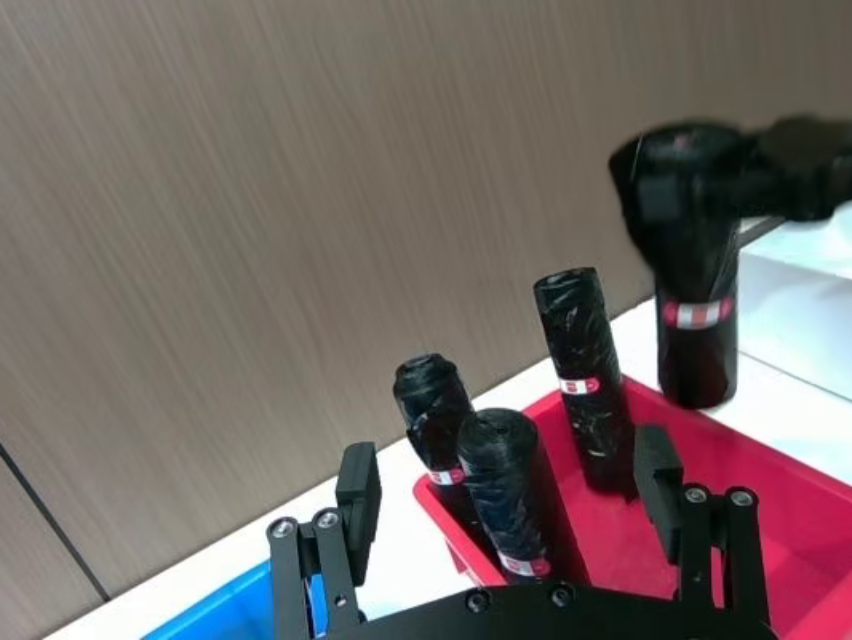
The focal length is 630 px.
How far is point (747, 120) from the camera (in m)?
0.73
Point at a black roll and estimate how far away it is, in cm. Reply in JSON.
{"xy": [512, 484], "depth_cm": 29.0}
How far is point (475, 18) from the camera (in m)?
0.56
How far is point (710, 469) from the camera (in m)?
0.41
